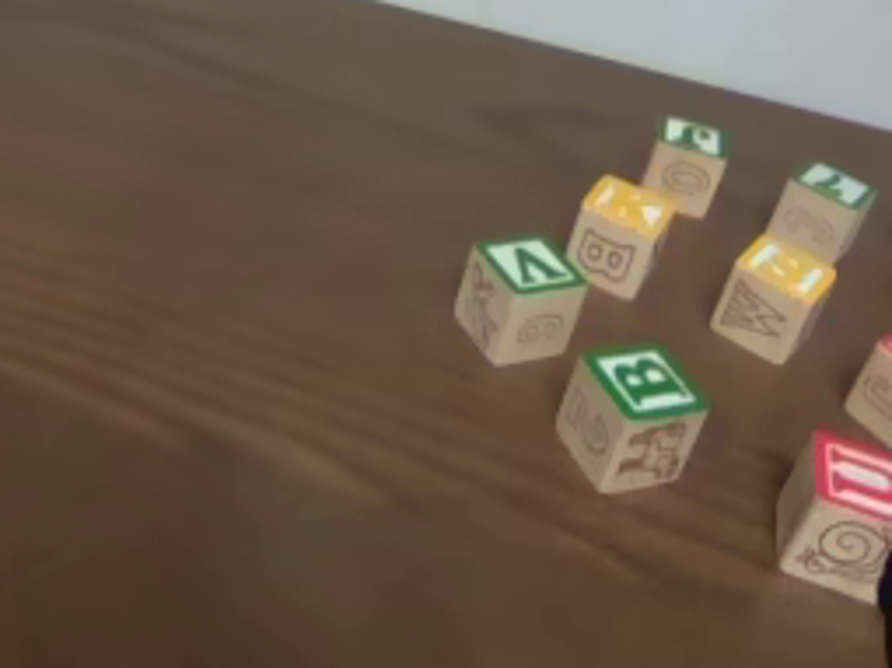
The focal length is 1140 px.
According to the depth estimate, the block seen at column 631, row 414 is 13 inches from the camera.
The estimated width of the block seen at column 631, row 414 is 2 inches.
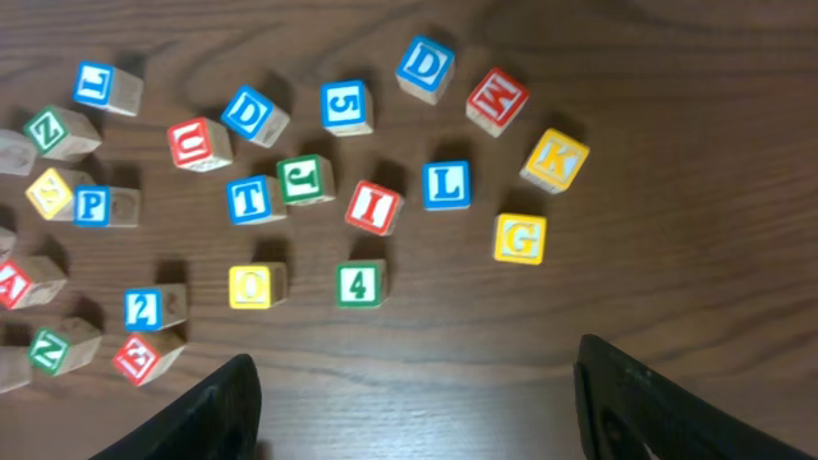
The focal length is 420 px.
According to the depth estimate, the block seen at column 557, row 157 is 10 inches from the camera.
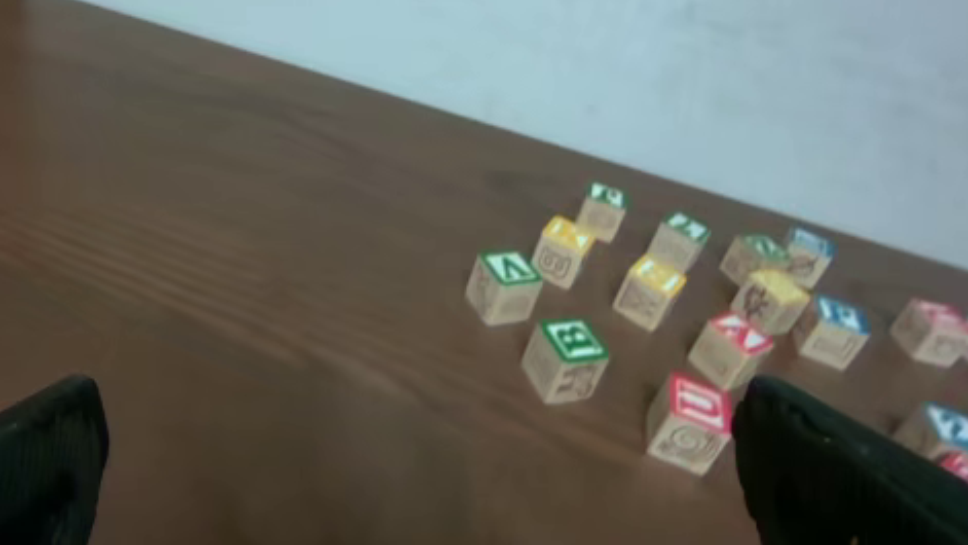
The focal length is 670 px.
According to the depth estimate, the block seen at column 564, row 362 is 13 inches from the camera.
